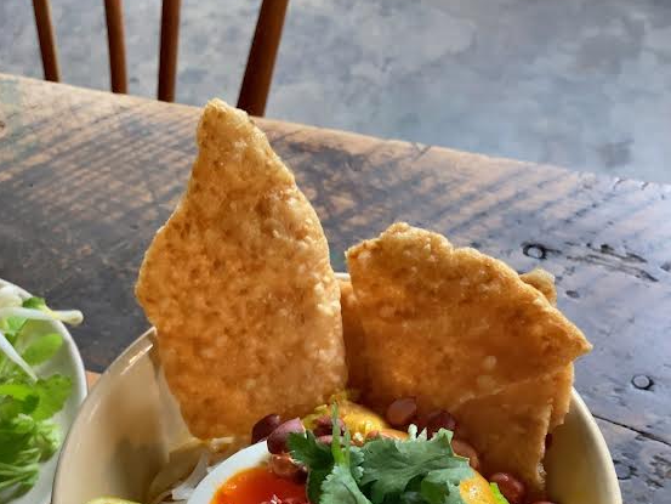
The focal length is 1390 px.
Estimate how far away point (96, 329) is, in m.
0.588
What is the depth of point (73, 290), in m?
0.603
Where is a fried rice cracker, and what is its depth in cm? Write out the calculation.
Location: (243, 287)
Opposite edges: (226, 105), (248, 432)
Span in the image = √((248 − 226)² + (432 − 105)²) = 328 px
Physical span ≈ 11.1 cm
Depth = focal length × physical span ÷ span in the image = 1390 × 11.1 ÷ 328 = 47.0 cm
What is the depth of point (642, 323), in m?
0.569
